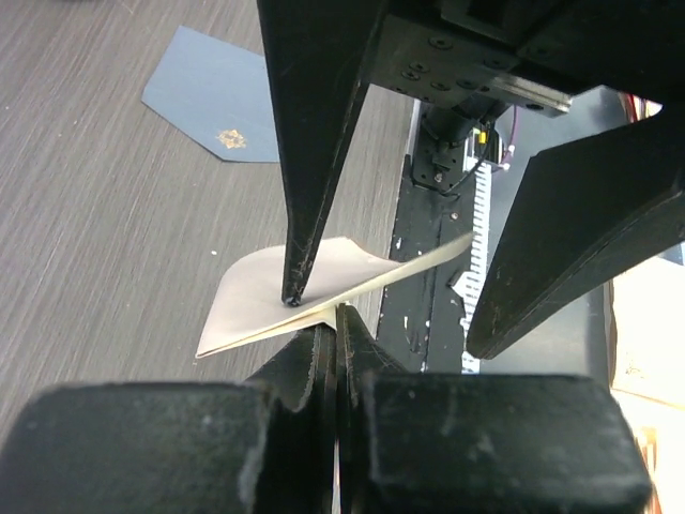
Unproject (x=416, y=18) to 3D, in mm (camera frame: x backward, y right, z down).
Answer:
(-95, 17, -55)

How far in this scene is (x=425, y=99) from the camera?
0.140 metres

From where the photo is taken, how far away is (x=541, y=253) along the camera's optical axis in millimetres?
128

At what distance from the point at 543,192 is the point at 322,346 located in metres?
0.091

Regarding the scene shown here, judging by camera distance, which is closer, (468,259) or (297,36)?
(297,36)

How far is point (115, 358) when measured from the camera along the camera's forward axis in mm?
383

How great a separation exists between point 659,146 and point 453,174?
47.3 cm

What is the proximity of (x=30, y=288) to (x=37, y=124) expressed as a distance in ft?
0.583

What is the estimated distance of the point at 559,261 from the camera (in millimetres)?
118

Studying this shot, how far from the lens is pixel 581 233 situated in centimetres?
11.3

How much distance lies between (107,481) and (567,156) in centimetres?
14.1

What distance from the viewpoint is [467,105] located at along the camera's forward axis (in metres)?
0.478

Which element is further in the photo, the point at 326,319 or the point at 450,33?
the point at 326,319

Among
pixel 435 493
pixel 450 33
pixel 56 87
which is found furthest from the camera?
pixel 56 87

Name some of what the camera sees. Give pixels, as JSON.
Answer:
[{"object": "letter", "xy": [268, 295]}]

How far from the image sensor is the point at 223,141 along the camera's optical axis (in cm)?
48.6

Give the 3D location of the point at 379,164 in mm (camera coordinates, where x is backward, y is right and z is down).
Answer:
(-538, 46, -121)

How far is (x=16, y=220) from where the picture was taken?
398 mm
